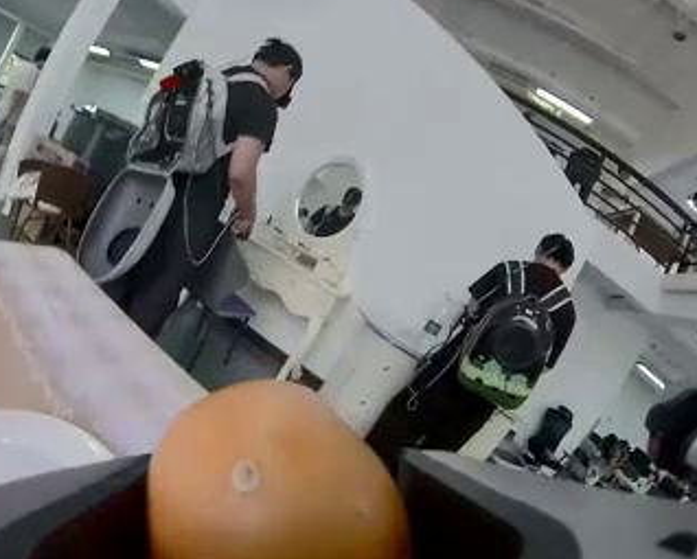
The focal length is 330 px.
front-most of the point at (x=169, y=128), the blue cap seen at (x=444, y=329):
no blue cap in this image
